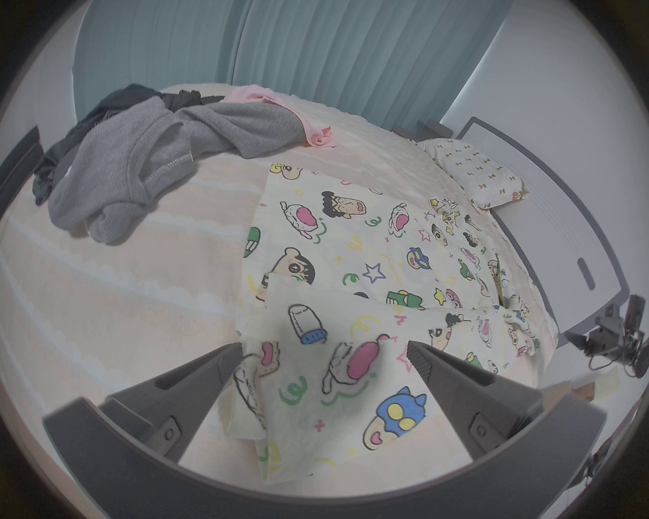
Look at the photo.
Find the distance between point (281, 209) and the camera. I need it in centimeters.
19.4 centimeters.

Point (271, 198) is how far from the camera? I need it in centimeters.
20.1 centimeters.

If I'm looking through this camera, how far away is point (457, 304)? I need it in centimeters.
20.0 centimeters.

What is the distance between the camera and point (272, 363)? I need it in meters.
0.099 meters.

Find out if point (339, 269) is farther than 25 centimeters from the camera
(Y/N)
N.

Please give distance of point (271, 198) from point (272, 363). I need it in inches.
6.9 inches.

